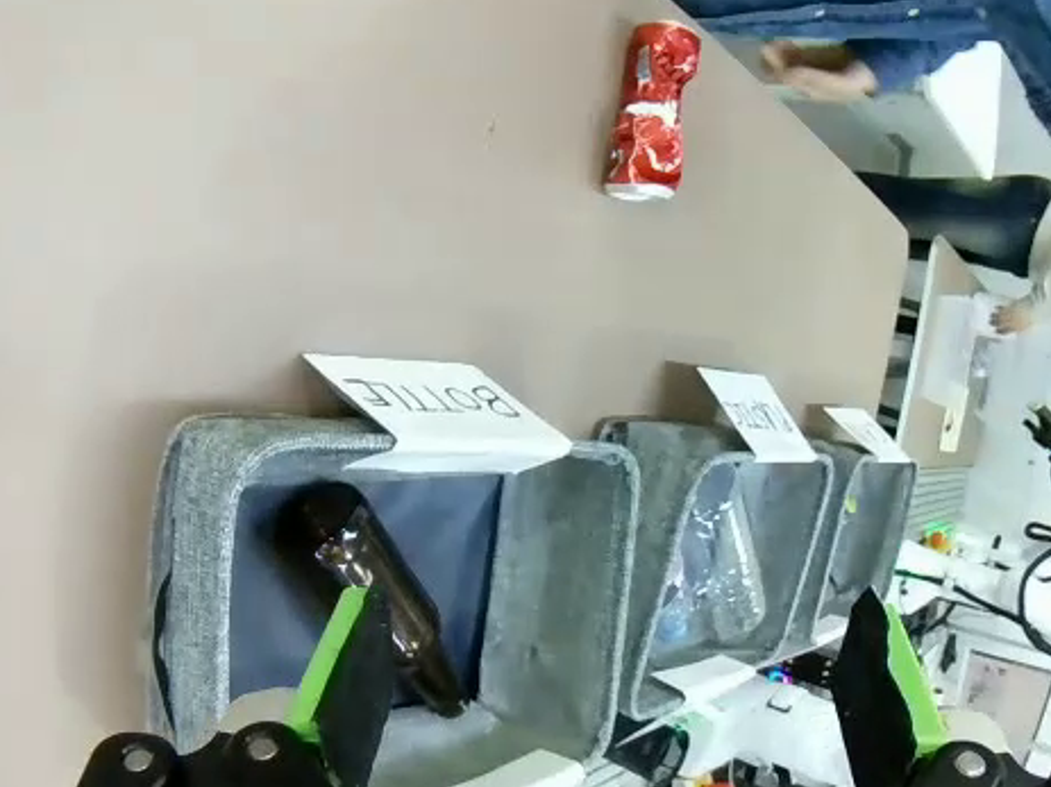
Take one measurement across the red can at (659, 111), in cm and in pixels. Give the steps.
Actual span ≈ 4.6 cm
Edges: (619, 106), (682, 115)
Span in pixels = √((682 - 619)² + (115 - 106)²) = 64 px
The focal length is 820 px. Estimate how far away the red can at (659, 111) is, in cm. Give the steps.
Depth = focal length · actual span / span in pixels = 820 · 4.6 / 64 = 58.9 cm
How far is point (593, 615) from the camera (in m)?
0.547
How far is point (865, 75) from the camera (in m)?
0.691
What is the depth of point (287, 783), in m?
0.092
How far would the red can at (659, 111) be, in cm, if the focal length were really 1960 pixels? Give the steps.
Depth = focal length · actual span / span in pixels = 1960 · 4.6 / 64 = 140.9 cm
